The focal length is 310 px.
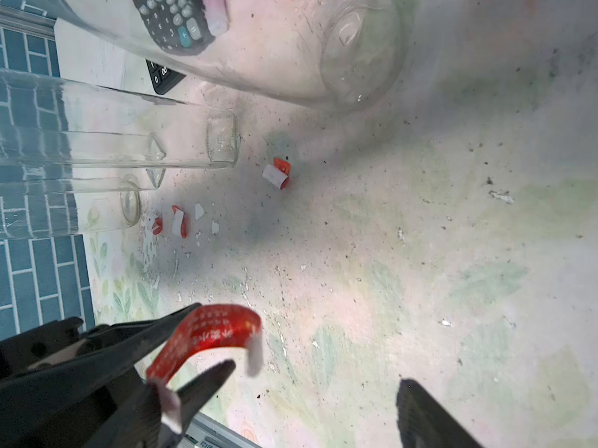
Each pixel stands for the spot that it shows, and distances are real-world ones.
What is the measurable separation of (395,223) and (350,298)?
0.219 ft

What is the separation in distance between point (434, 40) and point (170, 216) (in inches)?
13.80

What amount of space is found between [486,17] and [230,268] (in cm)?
28.4

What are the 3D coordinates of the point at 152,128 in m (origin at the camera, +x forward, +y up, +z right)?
(0.246, 0.074, -0.121)

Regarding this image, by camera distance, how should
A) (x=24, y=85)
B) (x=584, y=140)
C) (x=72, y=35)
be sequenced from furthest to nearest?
(x=72, y=35) > (x=24, y=85) > (x=584, y=140)

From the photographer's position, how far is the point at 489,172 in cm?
18.6

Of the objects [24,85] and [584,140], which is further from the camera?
[24,85]

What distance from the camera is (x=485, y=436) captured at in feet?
0.660

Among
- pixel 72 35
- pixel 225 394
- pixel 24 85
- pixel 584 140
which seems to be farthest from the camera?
pixel 72 35

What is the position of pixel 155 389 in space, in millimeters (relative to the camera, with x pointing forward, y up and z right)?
(90, -46, -43)

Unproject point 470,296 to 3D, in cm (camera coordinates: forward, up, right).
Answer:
(19.8, -4.0, 10.1)

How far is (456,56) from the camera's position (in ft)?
0.620

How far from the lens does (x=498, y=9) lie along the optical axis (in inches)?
6.89

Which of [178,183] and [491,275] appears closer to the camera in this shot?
[491,275]

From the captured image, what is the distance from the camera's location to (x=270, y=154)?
288mm

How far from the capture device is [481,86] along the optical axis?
7.22 inches

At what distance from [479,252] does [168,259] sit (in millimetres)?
377

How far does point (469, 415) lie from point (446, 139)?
159 millimetres

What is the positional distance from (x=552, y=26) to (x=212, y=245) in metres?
0.318

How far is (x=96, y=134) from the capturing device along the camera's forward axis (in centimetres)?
21.5

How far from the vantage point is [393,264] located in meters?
0.226

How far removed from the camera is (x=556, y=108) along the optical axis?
0.166 meters

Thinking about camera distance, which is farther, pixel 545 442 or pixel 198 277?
pixel 198 277
